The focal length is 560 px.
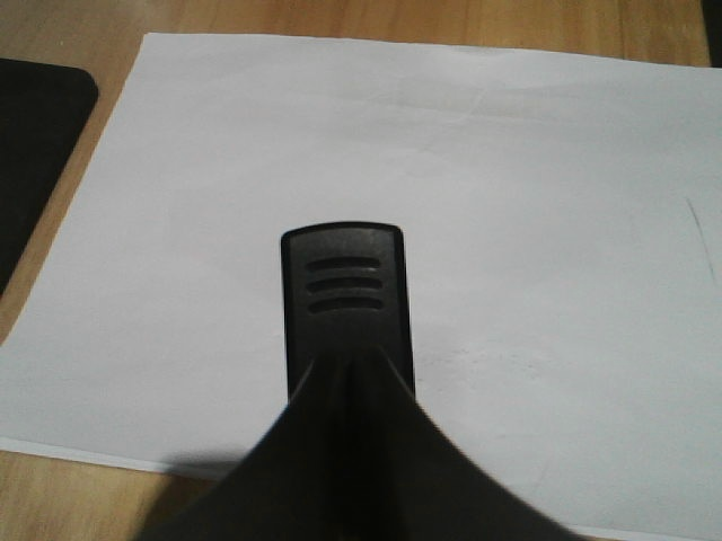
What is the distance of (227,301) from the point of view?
0.227 meters

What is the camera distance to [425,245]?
230mm

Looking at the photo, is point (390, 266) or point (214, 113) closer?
point (390, 266)

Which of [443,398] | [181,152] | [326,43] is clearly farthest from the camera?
[326,43]

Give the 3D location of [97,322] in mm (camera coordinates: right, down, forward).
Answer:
(-102, 32, 229)

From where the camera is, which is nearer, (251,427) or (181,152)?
(251,427)

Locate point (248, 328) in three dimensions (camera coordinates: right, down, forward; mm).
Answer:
(-39, 33, 221)

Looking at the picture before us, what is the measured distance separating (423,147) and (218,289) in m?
0.111

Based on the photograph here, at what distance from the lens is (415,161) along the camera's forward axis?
24.8 cm

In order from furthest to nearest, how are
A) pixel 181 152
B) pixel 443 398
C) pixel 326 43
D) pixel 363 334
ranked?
pixel 326 43
pixel 181 152
pixel 443 398
pixel 363 334

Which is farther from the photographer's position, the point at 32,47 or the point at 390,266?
the point at 32,47

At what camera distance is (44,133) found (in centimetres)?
26.4

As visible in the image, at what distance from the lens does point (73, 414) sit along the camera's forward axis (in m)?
0.211

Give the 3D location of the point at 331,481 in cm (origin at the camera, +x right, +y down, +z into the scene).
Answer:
(-0.2, 2.9, 6.9)

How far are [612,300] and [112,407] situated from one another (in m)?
0.195

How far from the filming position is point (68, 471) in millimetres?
200

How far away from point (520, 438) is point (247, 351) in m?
0.106

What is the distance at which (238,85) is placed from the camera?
0.928ft

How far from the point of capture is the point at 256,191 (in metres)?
0.250

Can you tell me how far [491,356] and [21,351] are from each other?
0.605 ft

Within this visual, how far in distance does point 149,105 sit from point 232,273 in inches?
4.27

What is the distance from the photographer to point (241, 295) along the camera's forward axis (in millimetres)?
228

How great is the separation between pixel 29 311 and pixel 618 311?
236mm
